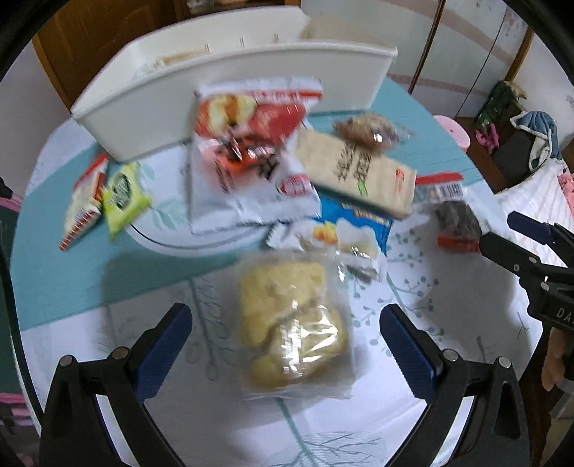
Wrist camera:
- am i right that the beige pack @ (358, 173) is further from camera than the blue pack @ (358, 224)
Format: JSON
- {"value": true}
- What's the depth of the green pack @ (122, 198) in this frame, in cm? No need to be exact. Format: JSON
- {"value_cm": 15}
- What's the spatial distance between the green pack @ (122, 198) and the beige pack @ (358, 173), in cm? No need to be exact. Format: JSON
- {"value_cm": 19}
- What is the distance between the camera and the white bin @ (248, 66), in cm? No need to be exact. Format: JSON
- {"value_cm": 14}
